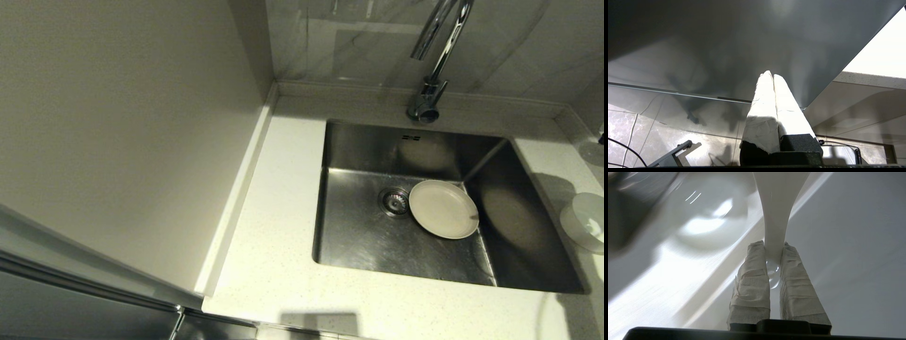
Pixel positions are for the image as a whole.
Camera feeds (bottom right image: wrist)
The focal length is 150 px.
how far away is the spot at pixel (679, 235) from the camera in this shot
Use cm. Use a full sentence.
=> The spot at pixel (679, 235) appears at a camera distance of 25.1 cm.
